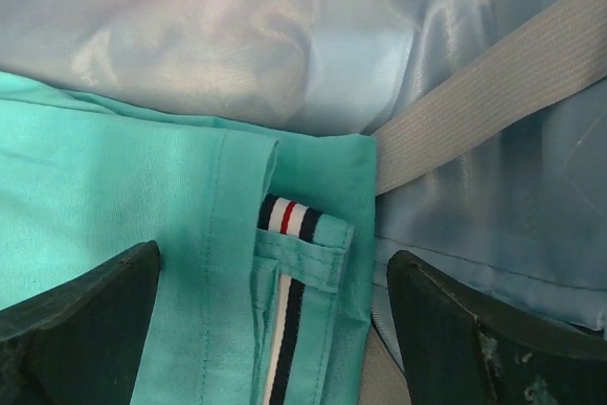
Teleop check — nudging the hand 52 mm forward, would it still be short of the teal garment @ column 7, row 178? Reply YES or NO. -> NO.
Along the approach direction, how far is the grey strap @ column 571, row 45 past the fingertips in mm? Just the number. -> 14
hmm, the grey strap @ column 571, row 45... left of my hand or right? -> right
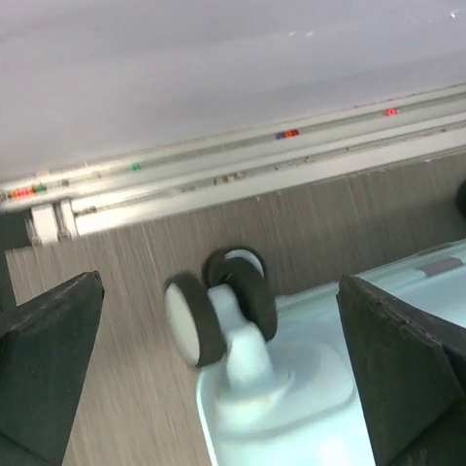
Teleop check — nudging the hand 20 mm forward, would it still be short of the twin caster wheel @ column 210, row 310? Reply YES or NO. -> YES.
